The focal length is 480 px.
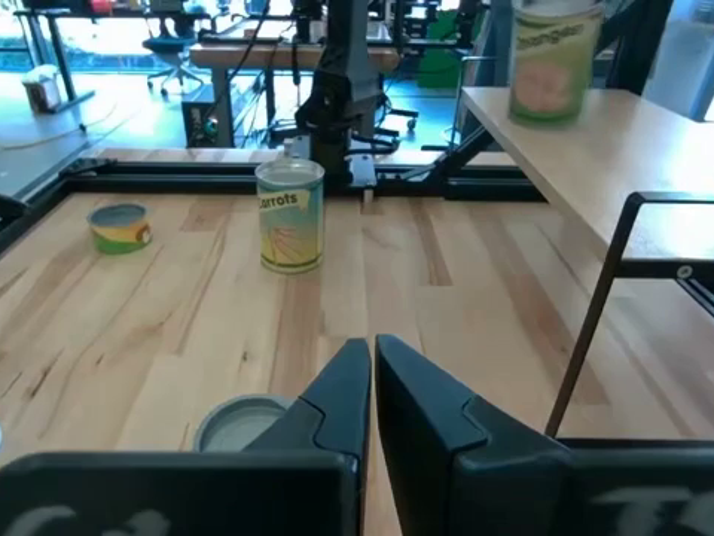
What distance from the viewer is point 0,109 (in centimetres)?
369.7

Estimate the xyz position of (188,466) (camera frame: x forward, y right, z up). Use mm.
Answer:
(34, -12, -15)

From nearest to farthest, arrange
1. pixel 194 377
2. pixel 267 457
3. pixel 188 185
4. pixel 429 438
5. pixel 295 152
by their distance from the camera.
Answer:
pixel 267 457 → pixel 429 438 → pixel 194 377 → pixel 188 185 → pixel 295 152

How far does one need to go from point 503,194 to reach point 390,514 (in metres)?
0.488

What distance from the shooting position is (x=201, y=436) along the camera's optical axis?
24.9 cm

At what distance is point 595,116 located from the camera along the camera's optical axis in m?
0.483

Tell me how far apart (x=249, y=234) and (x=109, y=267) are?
0.513 feet

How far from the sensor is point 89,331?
1.322 ft

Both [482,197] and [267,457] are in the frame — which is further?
[482,197]

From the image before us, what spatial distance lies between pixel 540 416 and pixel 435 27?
2.566 metres

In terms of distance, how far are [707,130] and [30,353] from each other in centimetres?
62.2

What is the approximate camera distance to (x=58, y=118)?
11.917ft

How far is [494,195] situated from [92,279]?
505mm

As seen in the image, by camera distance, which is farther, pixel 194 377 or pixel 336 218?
pixel 336 218

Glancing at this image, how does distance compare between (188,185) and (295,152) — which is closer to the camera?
(188,185)

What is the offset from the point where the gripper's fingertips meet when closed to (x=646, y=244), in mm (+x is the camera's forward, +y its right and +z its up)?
(144, 144, 32)

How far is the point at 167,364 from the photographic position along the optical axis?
37.5 centimetres

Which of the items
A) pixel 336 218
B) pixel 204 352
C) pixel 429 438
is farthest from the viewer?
pixel 336 218

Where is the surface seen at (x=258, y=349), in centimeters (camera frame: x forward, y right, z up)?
(39.6, -8.3, -6.7)

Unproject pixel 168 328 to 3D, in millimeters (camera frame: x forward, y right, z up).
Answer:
(412, -165, -53)

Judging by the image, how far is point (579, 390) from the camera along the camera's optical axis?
14.78 inches

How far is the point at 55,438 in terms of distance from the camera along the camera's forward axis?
0.309 meters

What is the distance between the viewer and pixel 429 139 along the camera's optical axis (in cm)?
329.6

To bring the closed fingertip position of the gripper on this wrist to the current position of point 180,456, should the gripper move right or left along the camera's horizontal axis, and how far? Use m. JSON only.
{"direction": "left", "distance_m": 0.016}

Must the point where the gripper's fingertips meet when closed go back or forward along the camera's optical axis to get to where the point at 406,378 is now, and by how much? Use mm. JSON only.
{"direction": "back", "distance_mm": 28}

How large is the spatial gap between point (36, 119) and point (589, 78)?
13.943ft

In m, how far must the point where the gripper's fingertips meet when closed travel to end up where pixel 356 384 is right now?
0.031
